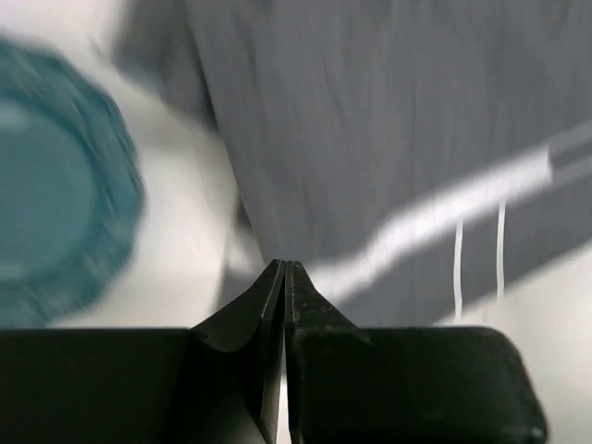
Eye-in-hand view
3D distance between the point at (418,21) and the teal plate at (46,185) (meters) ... 0.31
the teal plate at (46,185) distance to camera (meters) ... 0.25
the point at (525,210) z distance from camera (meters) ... 0.34
